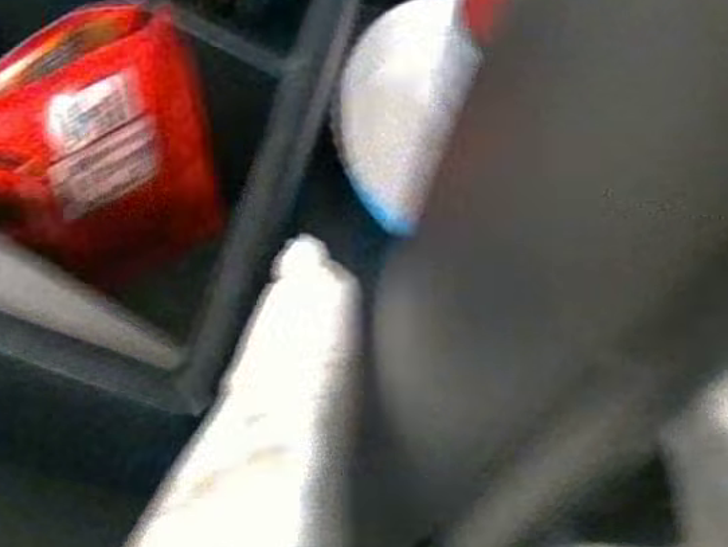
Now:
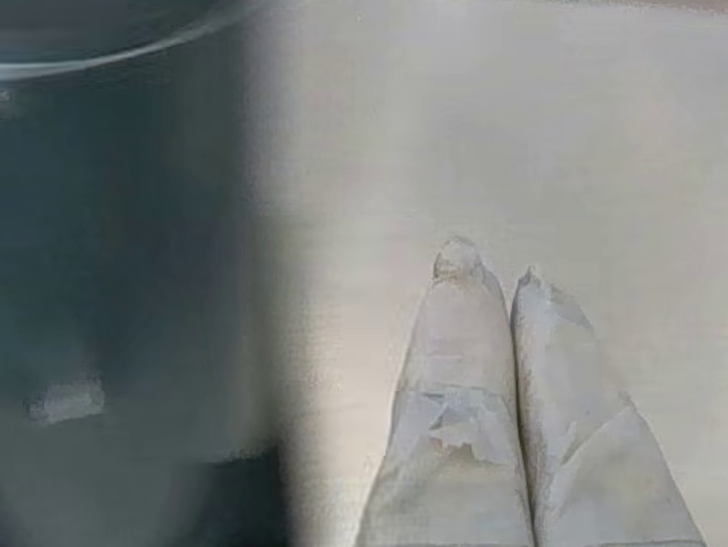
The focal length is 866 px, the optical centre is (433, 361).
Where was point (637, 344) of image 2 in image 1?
out of view
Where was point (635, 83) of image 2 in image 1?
out of view
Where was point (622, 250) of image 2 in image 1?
out of view
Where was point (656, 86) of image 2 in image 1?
out of view
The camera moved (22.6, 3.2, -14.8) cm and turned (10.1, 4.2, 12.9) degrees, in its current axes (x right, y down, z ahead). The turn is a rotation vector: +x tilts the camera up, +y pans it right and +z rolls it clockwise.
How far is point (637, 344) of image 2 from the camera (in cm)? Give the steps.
Match in image 1: out of view, so can't triangulate
Estimated depth ≈ 46.2 cm
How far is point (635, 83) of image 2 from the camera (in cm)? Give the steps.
Match in image 1: out of view, so can't triangulate
Estimated depth ≈ 62.3 cm
